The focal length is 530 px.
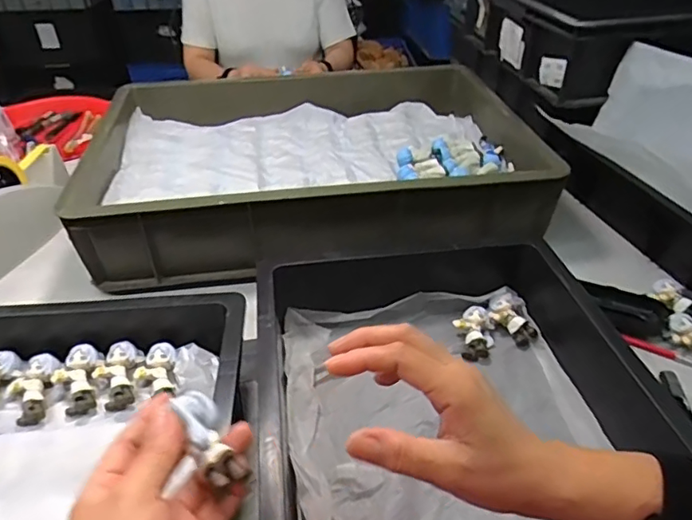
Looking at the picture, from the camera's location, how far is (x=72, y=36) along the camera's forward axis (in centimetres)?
187.0

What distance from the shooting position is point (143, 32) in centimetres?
184.7

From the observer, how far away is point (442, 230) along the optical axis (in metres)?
0.65

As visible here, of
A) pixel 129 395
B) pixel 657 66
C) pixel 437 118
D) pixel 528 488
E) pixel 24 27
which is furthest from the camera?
pixel 24 27

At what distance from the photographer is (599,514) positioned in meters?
0.28

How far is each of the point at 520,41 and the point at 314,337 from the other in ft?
1.82

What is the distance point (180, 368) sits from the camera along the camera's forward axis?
1.505 ft

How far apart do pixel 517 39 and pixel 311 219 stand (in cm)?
45.4

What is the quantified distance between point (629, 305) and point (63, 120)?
965mm

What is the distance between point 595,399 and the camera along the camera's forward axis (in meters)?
0.48

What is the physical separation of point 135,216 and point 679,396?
573 mm

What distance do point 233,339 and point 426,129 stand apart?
1.681 ft

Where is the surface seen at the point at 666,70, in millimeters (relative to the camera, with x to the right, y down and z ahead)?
(363, -214, 601)

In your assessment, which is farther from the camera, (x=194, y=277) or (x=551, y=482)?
(x=194, y=277)

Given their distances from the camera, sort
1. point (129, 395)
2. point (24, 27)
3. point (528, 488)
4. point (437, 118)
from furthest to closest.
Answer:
point (24, 27) → point (437, 118) → point (129, 395) → point (528, 488)

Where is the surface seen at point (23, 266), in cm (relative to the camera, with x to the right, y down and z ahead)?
(-39.6, 0.8, 65.3)

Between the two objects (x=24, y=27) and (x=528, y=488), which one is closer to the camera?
(x=528, y=488)

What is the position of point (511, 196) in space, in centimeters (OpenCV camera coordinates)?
(19.6, -7.5, 62.8)

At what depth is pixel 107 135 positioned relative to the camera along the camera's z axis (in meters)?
0.70

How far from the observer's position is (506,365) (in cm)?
52.7

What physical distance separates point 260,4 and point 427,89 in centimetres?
49.9

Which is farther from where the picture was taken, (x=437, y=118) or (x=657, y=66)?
(x=437, y=118)

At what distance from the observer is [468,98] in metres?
0.82
